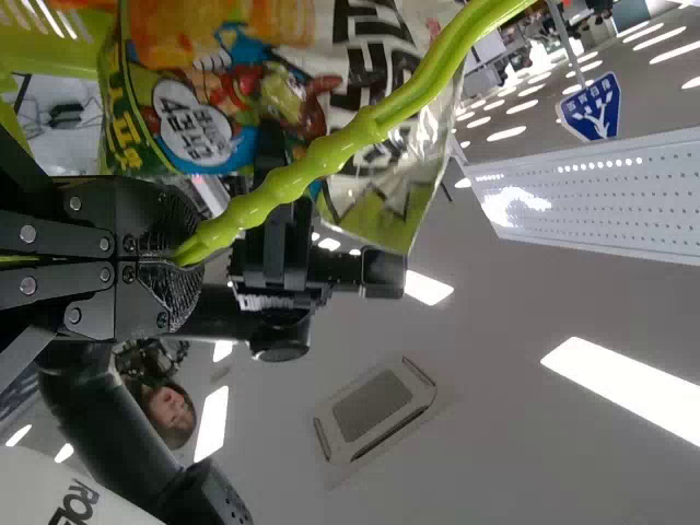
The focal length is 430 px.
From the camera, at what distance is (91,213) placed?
0.141m

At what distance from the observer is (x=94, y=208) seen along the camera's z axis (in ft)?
0.466

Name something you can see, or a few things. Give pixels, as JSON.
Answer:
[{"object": "handle", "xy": [318, 158]}]
